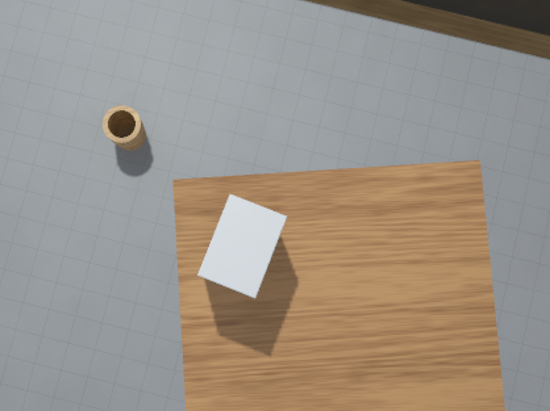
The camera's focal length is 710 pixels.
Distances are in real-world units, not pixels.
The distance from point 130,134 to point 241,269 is 6 inches.
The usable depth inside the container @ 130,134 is 2 inches.
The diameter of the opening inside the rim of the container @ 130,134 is 1 inch.
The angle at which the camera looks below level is 84 deg.
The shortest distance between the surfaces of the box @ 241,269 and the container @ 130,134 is 4 inches.
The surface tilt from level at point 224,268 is 0 deg.
